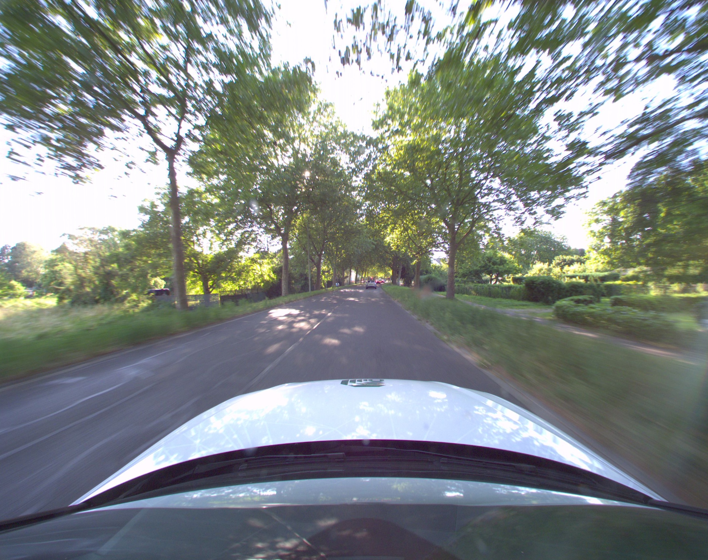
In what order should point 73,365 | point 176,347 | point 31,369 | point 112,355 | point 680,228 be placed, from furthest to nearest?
1. point 680,228
2. point 176,347
3. point 112,355
4. point 73,365
5. point 31,369

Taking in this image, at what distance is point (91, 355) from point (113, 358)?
0.53 meters

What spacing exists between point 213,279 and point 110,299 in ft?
27.7

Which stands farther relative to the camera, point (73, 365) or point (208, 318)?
point (208, 318)

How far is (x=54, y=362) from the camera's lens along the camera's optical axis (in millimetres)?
4838

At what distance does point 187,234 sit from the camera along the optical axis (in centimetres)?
2588

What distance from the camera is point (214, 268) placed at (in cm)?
2567

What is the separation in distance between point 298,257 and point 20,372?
33034 millimetres

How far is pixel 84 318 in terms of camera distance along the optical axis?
1555cm

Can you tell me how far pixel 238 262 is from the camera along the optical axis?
2981 cm

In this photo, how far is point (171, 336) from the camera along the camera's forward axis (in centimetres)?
741

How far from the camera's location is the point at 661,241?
11.5m

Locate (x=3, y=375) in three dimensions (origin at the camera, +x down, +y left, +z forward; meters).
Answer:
(1.51, 5.63, 4.20)

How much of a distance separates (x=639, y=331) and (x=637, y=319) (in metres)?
0.47

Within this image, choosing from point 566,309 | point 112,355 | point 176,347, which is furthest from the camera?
point 566,309

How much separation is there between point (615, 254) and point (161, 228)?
105 feet

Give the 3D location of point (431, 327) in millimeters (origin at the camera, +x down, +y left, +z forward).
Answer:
(1461, -2185, 7974)

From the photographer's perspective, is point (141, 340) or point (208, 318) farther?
point (208, 318)

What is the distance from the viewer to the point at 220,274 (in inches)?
1009

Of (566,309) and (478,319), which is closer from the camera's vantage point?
(478,319)

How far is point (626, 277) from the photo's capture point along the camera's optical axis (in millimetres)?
12074

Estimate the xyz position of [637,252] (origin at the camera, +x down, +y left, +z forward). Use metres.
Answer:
(-1.09, -12.02, 11.42)

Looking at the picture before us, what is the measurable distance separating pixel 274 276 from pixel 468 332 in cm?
2962
